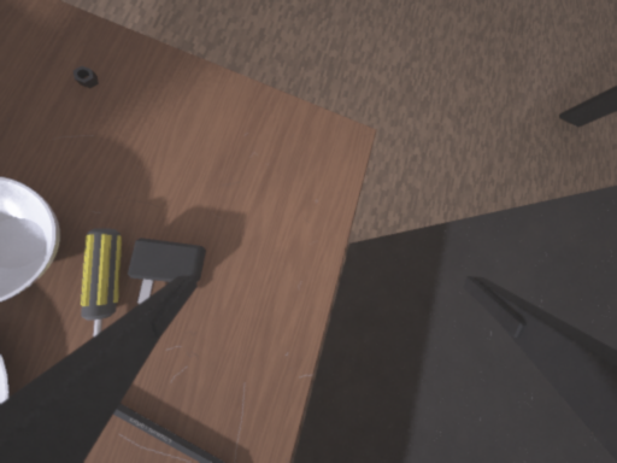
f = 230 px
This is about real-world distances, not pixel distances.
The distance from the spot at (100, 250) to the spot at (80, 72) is 14.7 cm.
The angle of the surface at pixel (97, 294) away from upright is 81°.
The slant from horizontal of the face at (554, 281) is 90°.
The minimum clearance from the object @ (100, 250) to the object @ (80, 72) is 11.9 cm.
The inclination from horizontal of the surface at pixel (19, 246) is 0°.
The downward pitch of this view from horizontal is 77°.
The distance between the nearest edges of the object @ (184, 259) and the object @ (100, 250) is 0.9 cm.
